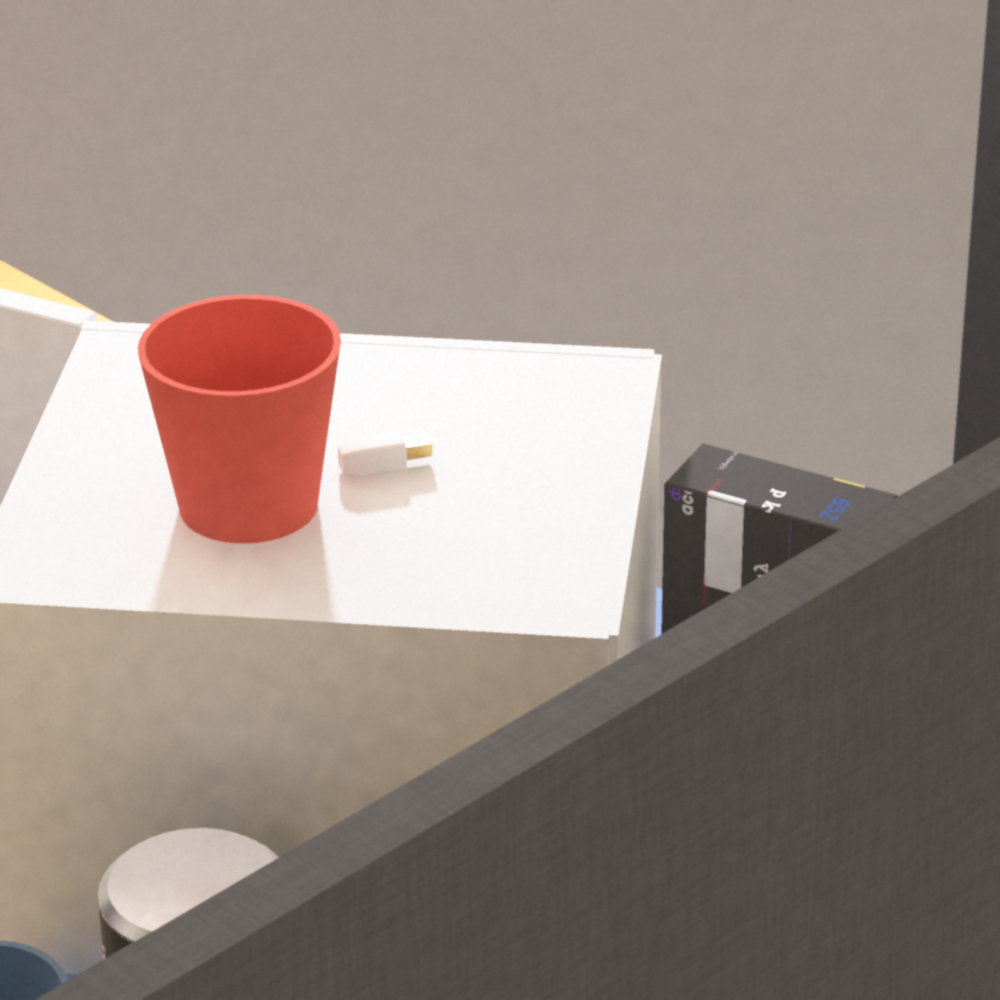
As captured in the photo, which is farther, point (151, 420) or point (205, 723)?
point (151, 420)

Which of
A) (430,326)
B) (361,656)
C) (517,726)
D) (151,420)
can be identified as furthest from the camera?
(430,326)

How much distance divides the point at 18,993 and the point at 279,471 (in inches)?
9.04

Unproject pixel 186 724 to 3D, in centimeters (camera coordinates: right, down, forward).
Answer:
(-12.5, 9.0, 131.1)

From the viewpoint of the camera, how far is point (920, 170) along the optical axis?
4.001m

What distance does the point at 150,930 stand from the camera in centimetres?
124.1

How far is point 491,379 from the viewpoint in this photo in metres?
1.436

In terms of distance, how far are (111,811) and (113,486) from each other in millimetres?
135

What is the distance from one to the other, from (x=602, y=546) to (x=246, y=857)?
190mm

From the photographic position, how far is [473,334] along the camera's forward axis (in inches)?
144.26

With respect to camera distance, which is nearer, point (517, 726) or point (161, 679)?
point (517, 726)

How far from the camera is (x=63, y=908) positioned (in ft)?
4.495

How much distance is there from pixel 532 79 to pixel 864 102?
16.82 inches

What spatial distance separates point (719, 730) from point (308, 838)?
1.153 ft

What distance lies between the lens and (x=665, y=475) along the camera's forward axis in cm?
340.7

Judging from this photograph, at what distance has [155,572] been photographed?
1.308 metres

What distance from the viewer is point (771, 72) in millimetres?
4244

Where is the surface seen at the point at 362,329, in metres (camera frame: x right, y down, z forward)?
(-0.154, -0.191, 3.676)

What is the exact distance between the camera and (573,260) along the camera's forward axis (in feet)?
12.503

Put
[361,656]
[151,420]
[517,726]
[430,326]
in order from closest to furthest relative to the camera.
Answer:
[517,726] → [361,656] → [151,420] → [430,326]

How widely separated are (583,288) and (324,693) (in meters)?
2.484

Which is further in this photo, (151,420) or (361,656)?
(151,420)

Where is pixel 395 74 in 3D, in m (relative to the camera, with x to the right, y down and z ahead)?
(-0.135, -0.550, 4.249)
